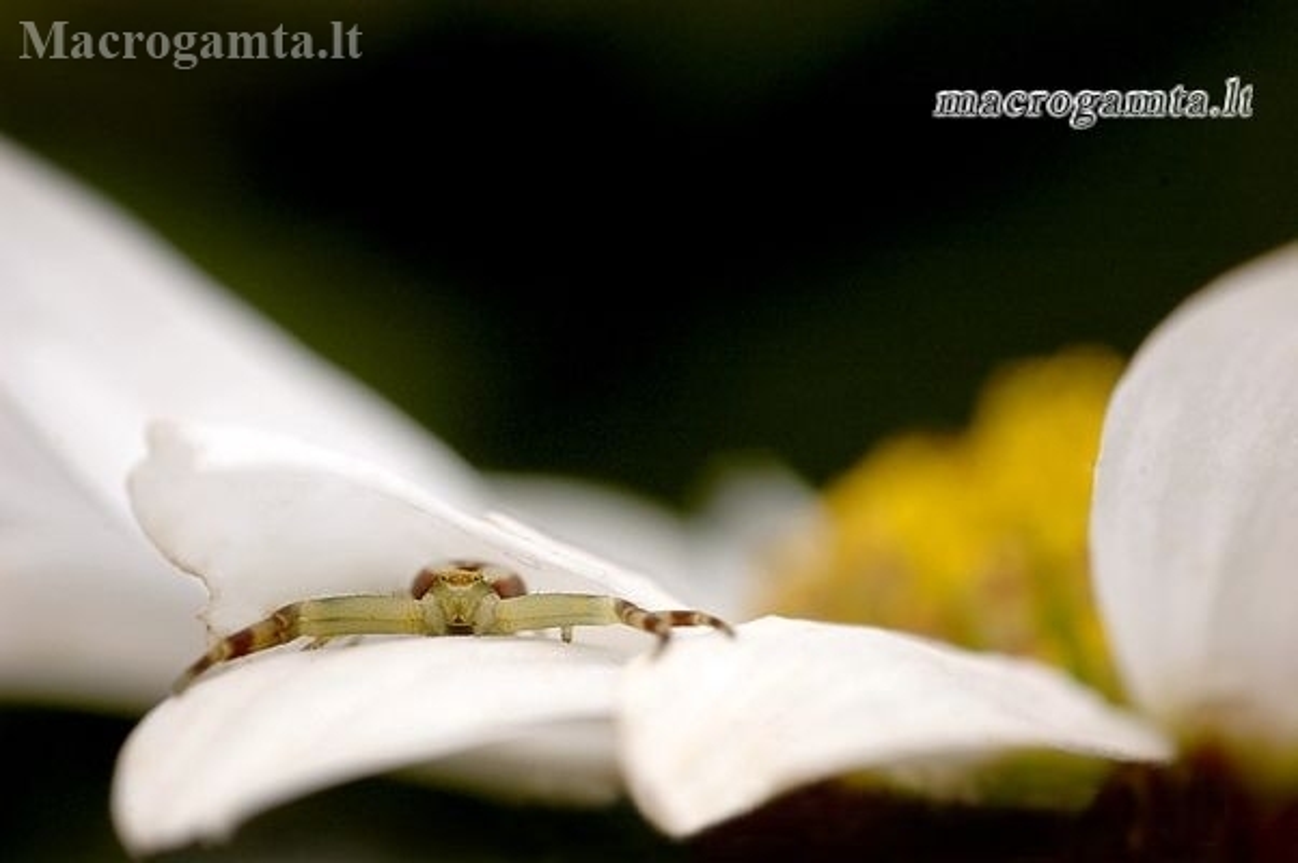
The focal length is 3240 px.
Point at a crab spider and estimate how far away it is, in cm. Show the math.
Position in the image: (443, 613)
Endpoints: (175, 682), (719, 618)
Apparent span = sqrt((719 - 175)^2 + (682 - 618)^2) = 548 px
Real span ≈ 1.1 cm
Depth = focal length * real span / apparent span = 3240 * 1.1 / 548 = 6.5 cm
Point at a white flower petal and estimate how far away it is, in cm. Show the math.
Position in the image: (330, 527)
Endpoints: (132, 492), (671, 600)
Apparent span = sqrt((671 - 132)^2 + (600 - 492)^2) = 550 px
Real span ≈ 1.1 cm
Depth = focal length * real span / apparent span = 3240 * 1.1 / 550 = 6.5 cm
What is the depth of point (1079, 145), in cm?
9.6
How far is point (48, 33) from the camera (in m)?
0.095
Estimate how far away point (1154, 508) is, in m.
0.072
